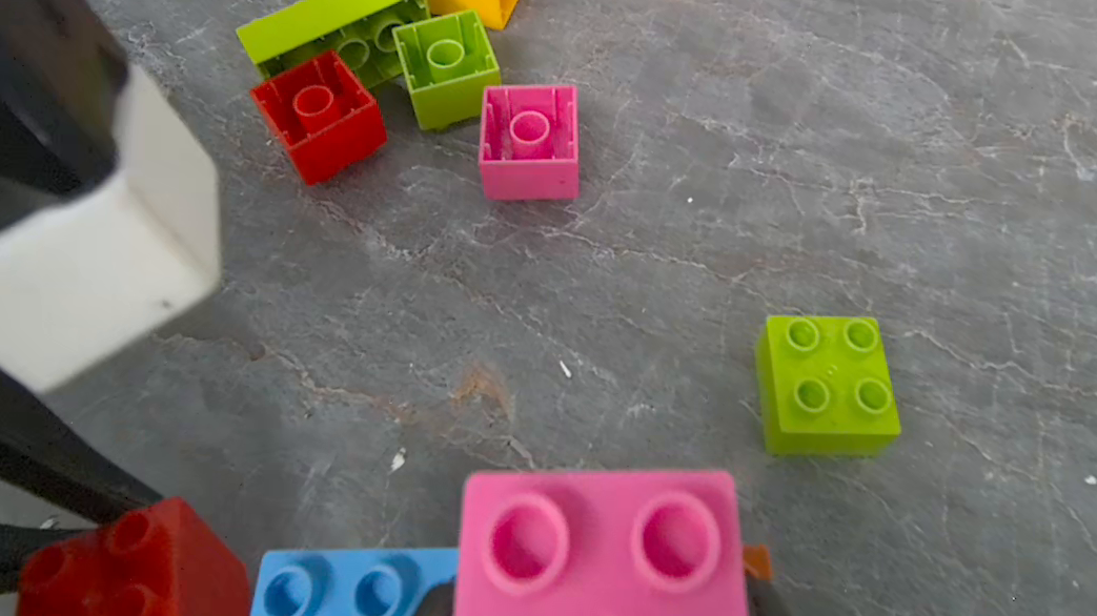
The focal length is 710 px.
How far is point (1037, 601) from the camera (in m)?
0.182
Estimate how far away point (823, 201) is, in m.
0.246
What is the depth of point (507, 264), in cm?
23.2
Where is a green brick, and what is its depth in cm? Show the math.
Position in the image: (823, 369)
Edges: (759, 385), (890, 385)
Size in pixels = 890 - 759 = 131 px
Real size ≈ 3.4 cm
Distance from the camera = focal length × real size / size in pixels = 710 × 3.4 / 131 = 18.4 cm
